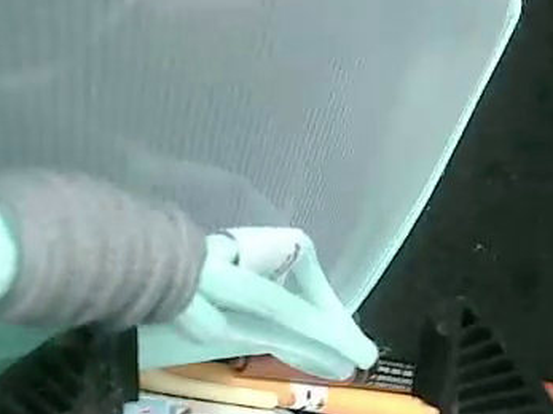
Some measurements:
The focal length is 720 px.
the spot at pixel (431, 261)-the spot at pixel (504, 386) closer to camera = The spot at pixel (504, 386).
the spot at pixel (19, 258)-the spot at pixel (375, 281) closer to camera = The spot at pixel (19, 258).
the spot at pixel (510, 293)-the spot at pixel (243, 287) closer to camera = The spot at pixel (243, 287).
